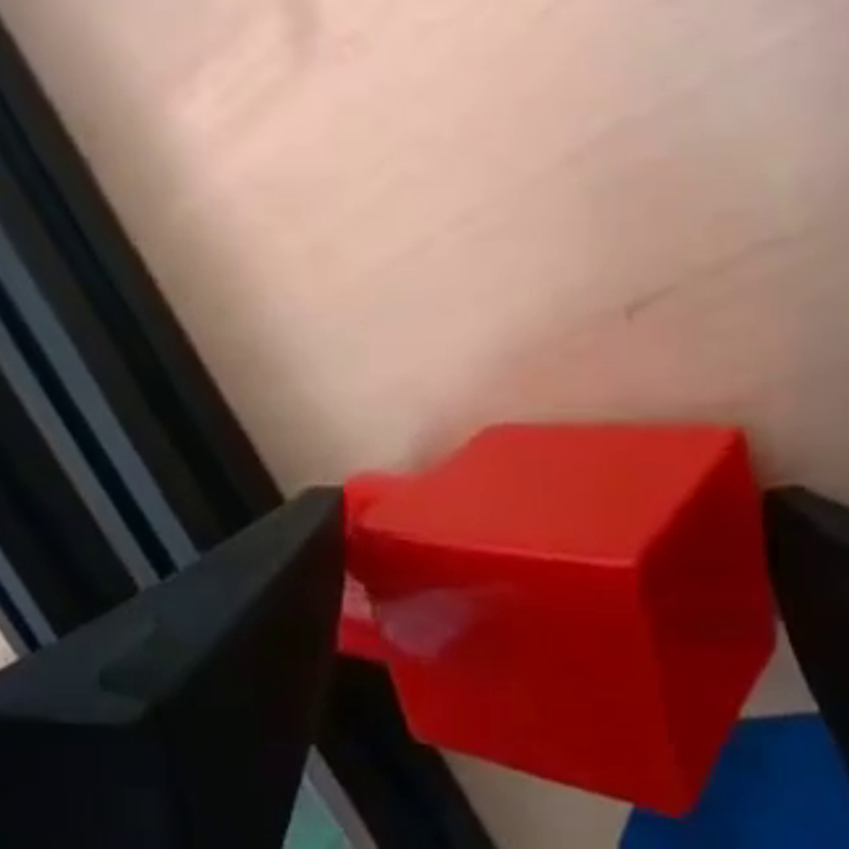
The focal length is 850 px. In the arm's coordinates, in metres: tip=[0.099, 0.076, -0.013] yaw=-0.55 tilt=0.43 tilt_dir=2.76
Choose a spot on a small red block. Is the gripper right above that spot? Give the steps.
Small red block: at (564, 601)
Going straight down, the gripper lands at: (554, 533)
Offset right in the image ≈ 0.010 m
Offset up in the image ≈ 0.009 m, ignoring height (the point only appears below the landing spot because of the viewpoint)
Image right, in the arm's axes = (cos(yaw), sin(yaw)) = (cos(-0.55), sin(-0.55)) = (0.853, -0.523)
Image up, in the arm's axes = (-sin(yaw), cos(yaw)) = (0.523, 0.853)
Move = offset right * image right + offset up * image up = 0.010 * (0.853, -0.523) + 0.009 * (0.523, 0.853) = (0.013, 0.002) m
New position = tip + move = (0.099, 0.076) + (0.013, 0.002) = (0.112, 0.078) m
Distance to move = sqrt(0.013^2 + 0.002^2) = 0.013 m
Lined up (within 0.02 m)? 0.013 < 0.02, so yes
